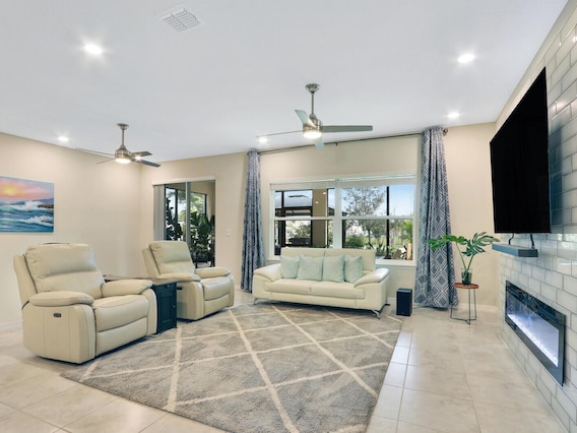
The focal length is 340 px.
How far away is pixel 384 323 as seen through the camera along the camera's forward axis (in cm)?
442

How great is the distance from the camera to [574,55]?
2.18m

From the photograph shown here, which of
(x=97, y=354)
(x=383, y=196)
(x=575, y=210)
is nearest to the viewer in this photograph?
(x=575, y=210)

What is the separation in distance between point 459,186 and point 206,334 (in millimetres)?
4206

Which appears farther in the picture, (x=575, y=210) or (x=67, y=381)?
(x=67, y=381)

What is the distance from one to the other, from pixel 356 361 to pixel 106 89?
12.8 feet

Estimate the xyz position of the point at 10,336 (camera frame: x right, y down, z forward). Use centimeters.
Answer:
(-335, 145, 407)

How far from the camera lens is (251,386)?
8.67 feet

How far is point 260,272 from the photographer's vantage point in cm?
550

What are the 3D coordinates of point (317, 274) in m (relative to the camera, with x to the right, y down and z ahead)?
(0.45, 0.91, 5.36)

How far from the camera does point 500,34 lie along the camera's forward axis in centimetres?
282

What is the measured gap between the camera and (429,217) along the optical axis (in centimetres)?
526

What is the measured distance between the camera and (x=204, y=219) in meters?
7.95

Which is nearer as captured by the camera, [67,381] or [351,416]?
[351,416]

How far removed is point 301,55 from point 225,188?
4.24 meters

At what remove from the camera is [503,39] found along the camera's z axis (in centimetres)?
289

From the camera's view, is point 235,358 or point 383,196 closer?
point 235,358

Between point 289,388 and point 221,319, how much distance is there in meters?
2.18

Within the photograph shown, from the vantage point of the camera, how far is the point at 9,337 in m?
4.02

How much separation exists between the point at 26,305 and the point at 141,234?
4510mm

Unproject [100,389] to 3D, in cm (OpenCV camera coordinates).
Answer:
(-144, 132, 259)

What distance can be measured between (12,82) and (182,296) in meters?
3.05

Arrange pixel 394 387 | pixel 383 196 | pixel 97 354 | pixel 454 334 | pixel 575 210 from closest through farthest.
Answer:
pixel 575 210
pixel 394 387
pixel 97 354
pixel 454 334
pixel 383 196
